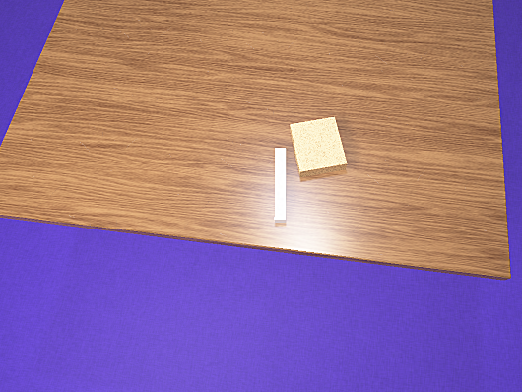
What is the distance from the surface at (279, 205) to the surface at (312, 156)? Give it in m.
0.12 m.

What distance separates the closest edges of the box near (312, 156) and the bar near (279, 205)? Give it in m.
0.02 m.

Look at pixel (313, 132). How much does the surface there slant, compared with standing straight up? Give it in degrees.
90°.

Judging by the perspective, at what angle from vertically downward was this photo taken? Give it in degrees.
22°.

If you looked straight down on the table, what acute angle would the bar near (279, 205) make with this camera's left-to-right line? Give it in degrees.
89°.

